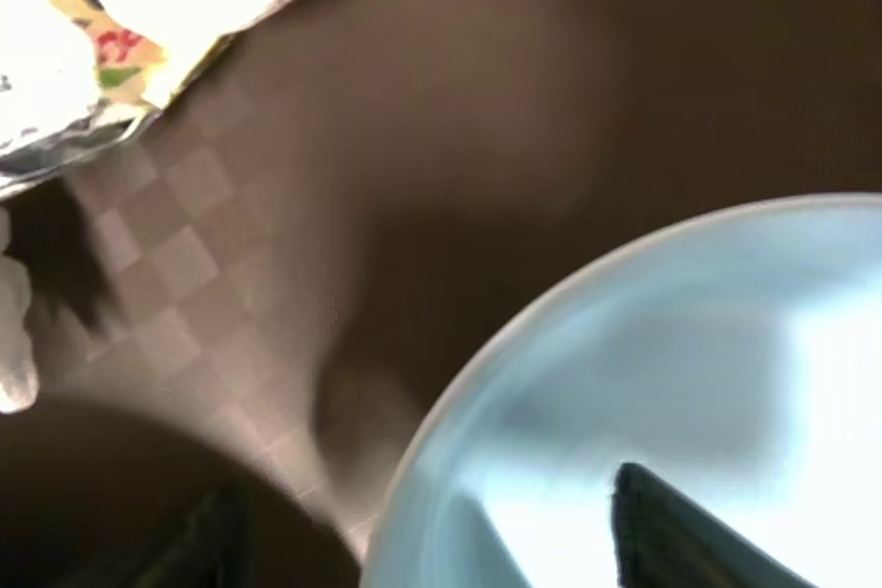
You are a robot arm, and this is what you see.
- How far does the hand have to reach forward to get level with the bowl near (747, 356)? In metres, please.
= 0.026
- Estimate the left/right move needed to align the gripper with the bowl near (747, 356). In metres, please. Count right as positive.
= 0.066
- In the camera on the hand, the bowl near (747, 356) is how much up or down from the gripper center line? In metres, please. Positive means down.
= -0.016
